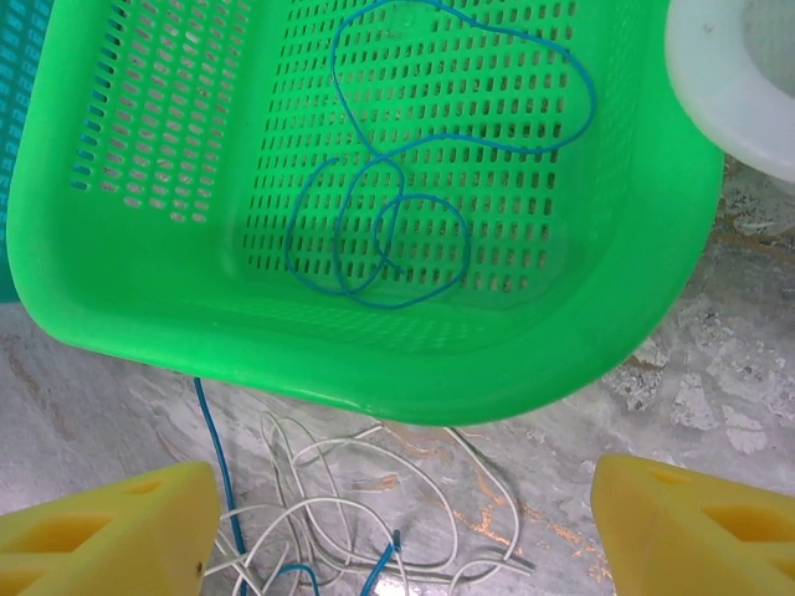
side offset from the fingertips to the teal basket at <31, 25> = Left: 23 cm.
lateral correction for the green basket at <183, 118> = Left.
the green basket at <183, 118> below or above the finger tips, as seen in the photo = Above.
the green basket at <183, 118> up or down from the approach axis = Up.
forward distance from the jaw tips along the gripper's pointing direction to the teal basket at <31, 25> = 27 cm.
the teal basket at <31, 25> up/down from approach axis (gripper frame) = Up: 10 cm.
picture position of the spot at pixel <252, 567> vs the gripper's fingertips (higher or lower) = Lower.
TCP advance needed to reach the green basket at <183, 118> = 21 cm.
